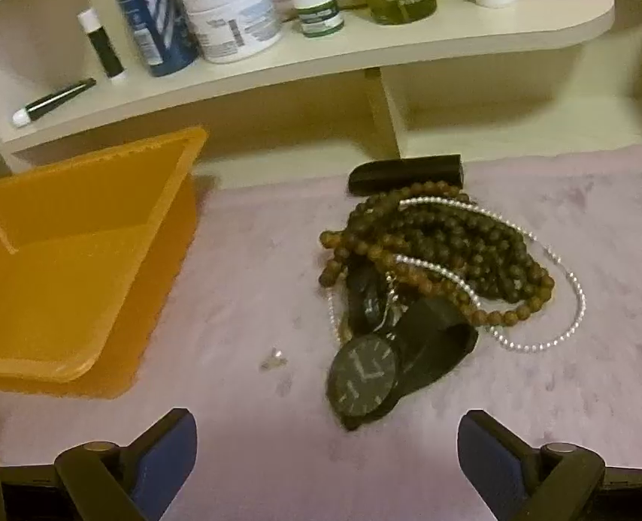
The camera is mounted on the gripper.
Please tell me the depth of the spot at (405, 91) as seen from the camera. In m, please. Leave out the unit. 0.497
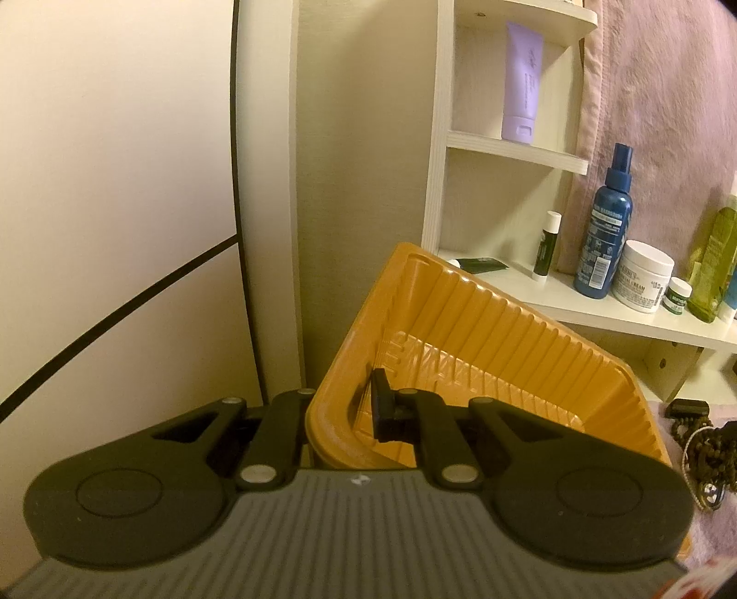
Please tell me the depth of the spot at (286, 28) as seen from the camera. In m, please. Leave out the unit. 0.308
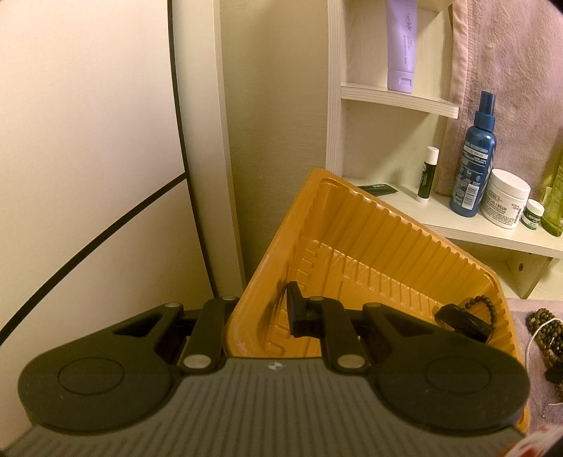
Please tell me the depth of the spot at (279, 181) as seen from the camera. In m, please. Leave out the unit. 0.447
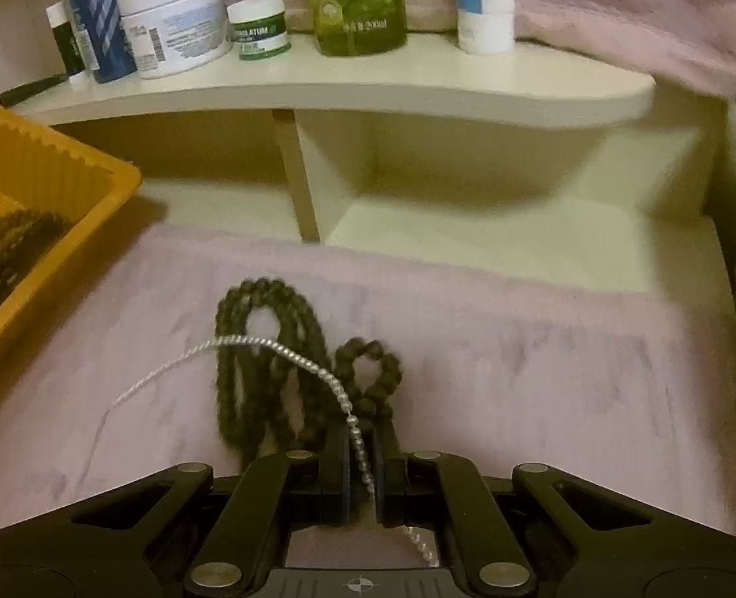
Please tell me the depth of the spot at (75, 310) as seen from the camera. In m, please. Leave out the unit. 0.287
